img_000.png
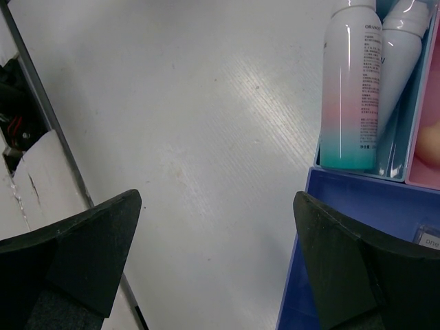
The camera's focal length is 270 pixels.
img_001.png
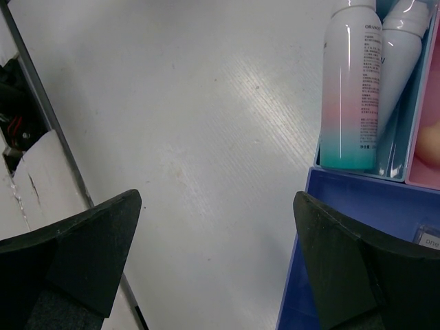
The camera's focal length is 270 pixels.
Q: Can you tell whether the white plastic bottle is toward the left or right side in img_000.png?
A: right
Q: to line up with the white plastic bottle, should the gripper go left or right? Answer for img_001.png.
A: right
